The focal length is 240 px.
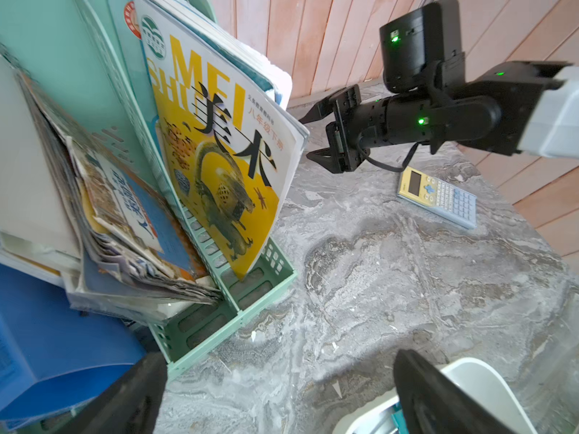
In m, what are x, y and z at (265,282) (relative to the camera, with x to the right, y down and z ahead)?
(-0.038, 0.094, 0.369)

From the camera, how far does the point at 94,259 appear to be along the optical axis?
0.130 m

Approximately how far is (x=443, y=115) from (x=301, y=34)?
371mm

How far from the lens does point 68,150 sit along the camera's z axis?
162 millimetres

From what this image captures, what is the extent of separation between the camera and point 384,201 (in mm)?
493

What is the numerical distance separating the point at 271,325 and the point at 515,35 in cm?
69.0

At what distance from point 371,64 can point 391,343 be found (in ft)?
2.076

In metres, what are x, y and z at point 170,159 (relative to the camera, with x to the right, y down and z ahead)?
(-0.163, -0.073, 0.328)

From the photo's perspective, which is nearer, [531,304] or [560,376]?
[560,376]

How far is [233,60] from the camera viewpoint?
0.601 feet

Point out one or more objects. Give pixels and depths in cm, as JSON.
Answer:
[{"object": "calculator", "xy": [438, 196], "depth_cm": 50.6}]

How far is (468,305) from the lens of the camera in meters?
0.425

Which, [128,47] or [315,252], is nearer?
[128,47]

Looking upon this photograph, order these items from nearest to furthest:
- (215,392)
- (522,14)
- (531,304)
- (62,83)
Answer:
(62,83)
(215,392)
(531,304)
(522,14)

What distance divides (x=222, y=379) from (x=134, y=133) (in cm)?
31.5

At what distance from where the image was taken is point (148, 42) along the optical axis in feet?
0.698

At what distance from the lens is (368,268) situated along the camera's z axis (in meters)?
0.419

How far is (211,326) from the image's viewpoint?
328mm
